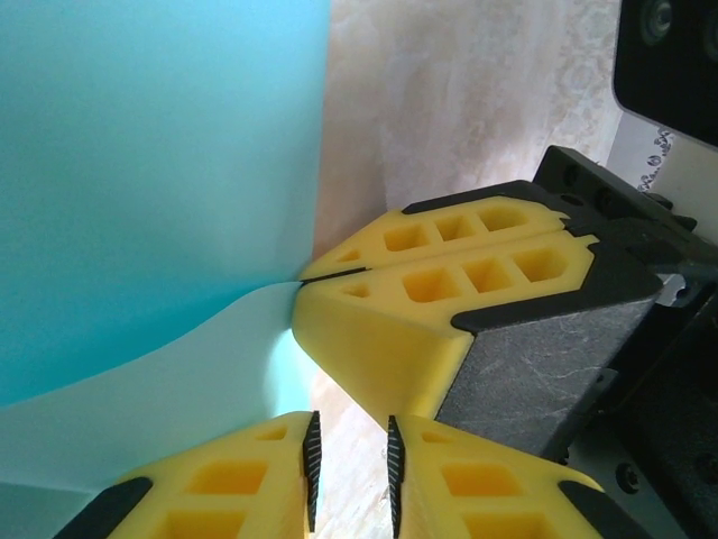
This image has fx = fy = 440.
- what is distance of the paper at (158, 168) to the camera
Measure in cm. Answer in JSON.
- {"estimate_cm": 7.2}
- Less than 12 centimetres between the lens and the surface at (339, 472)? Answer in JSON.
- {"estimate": false}
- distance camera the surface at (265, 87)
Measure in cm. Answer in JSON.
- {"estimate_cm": 8.5}
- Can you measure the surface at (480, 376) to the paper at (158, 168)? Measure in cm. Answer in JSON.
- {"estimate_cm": 6.9}
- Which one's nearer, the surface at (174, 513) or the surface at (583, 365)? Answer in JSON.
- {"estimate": "surface at (174, 513)"}
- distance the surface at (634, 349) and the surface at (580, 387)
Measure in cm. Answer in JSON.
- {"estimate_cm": 2.0}
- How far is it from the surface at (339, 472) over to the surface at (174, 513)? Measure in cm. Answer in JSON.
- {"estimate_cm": 12.2}
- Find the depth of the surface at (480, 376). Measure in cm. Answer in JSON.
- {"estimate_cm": 8.6}
